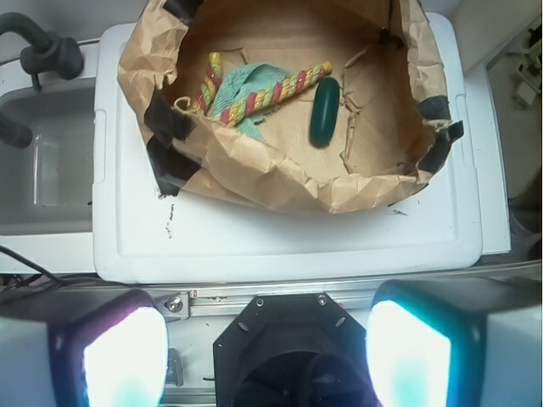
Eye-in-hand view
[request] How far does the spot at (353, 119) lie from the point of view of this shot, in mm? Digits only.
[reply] 292
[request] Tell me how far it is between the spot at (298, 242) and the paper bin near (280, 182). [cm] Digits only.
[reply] 11.6
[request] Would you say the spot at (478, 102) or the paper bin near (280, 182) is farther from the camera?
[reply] spot at (478, 102)
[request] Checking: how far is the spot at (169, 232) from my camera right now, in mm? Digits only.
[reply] 289
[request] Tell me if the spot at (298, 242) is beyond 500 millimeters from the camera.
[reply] no
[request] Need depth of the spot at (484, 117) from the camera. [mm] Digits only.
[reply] 287
